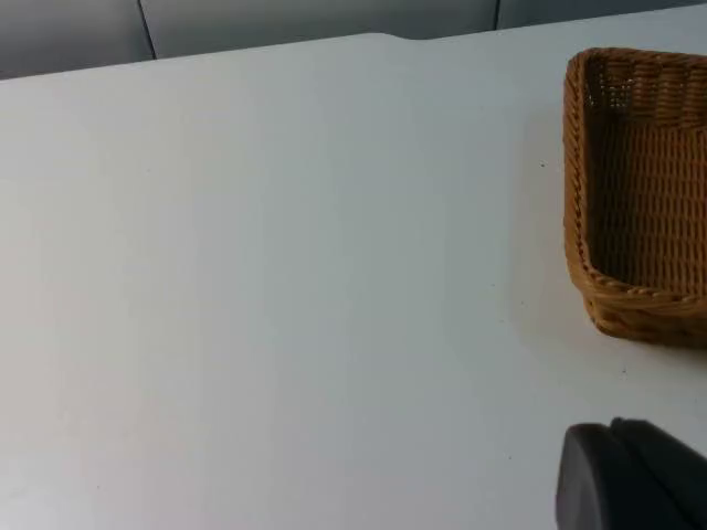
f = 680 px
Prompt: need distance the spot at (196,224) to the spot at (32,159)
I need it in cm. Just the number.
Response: 19.1

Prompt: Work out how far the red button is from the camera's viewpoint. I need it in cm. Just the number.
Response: Not found

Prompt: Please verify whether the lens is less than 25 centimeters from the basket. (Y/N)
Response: N

